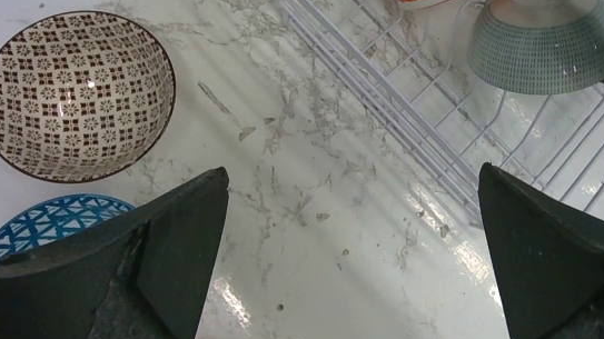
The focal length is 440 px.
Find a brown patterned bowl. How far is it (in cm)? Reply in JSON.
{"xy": [78, 93], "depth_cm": 32.5}
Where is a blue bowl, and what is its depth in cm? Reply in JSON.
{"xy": [50, 221], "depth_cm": 27.1}
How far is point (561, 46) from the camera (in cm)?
29.0
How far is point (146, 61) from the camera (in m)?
0.319
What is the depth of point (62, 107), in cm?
31.8
